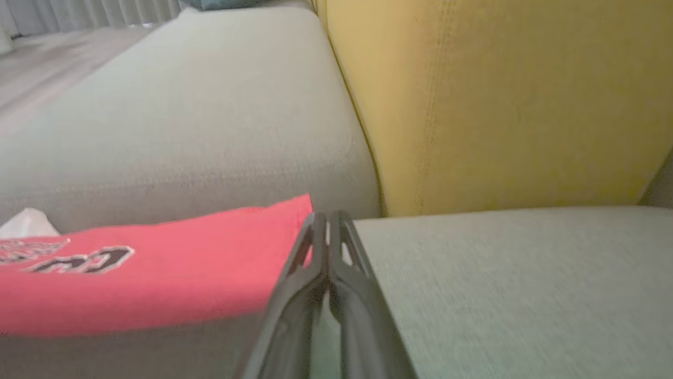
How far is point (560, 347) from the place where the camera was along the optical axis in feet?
0.599

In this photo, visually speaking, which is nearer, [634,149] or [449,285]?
[449,285]

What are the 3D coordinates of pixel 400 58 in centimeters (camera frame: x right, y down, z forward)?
(6.5, -13.4, 35.9)

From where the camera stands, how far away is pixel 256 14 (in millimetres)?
1118

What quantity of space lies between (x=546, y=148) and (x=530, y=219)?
0.308 feet

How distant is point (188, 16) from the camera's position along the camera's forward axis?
3.752 feet

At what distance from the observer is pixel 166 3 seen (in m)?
3.068

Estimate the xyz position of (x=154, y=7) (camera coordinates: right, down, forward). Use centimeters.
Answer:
(-165.3, -165.2, 306.9)

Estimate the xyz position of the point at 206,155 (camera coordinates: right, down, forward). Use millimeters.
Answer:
(-160, -42, 419)

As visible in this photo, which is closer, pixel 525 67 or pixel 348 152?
pixel 525 67

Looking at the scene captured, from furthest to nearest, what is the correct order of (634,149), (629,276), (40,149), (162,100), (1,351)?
(162,100) > (40,149) > (634,149) > (629,276) > (1,351)

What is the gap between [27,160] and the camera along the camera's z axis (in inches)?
16.46

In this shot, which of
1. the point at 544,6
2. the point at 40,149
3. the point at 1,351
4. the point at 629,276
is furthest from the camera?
the point at 40,149

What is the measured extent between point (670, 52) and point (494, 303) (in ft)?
0.953

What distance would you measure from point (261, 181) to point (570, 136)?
0.327 m

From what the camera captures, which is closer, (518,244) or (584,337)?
(584,337)

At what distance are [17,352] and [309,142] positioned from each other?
0.339m

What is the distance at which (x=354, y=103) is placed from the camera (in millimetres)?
623

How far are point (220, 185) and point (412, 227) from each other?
23.7 cm

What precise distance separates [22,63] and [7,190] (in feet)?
8.720

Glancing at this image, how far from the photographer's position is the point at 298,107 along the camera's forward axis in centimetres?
51.1

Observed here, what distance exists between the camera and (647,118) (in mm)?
341

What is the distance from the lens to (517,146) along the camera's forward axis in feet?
1.129
